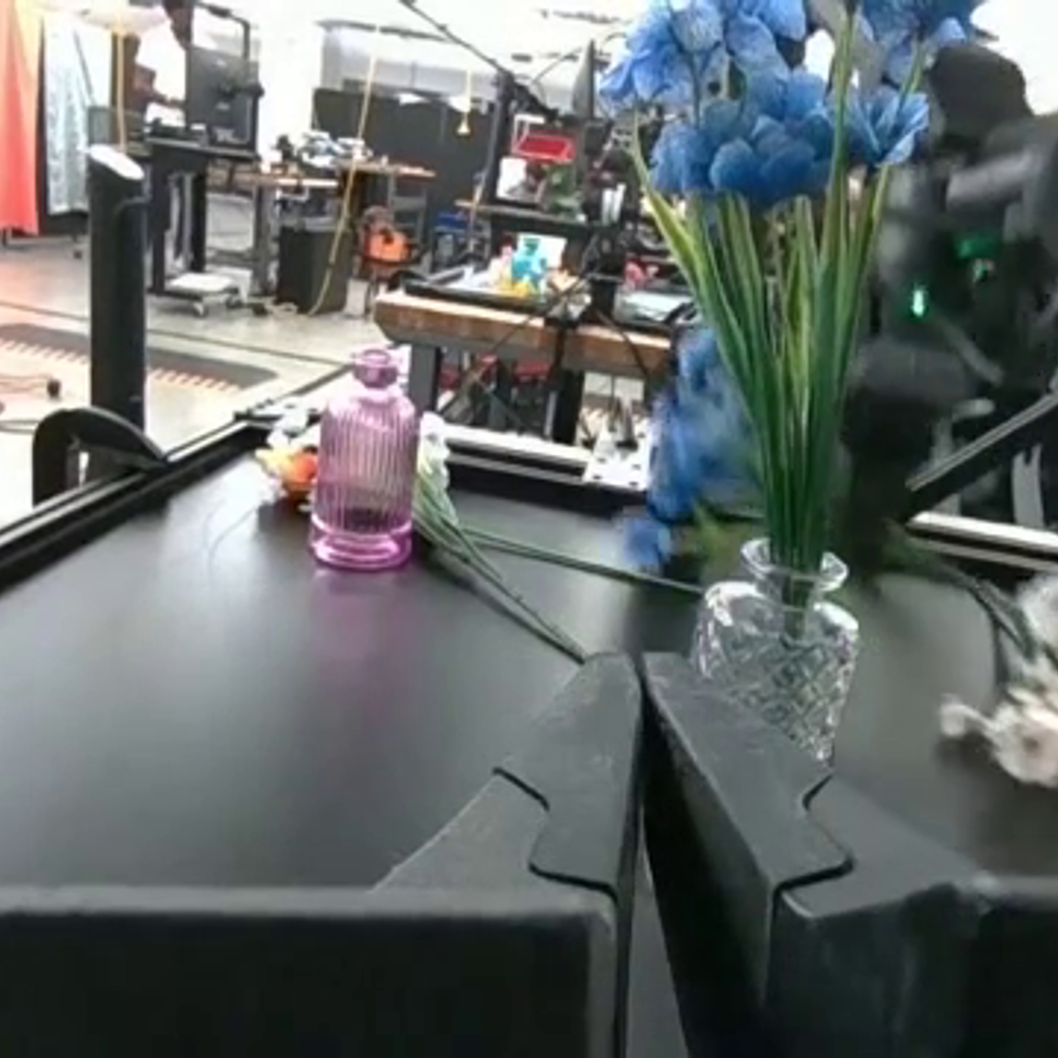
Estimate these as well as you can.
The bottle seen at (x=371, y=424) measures 59 mm across.
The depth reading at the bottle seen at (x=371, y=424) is 577 mm.
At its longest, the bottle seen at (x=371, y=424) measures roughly 136 mm.
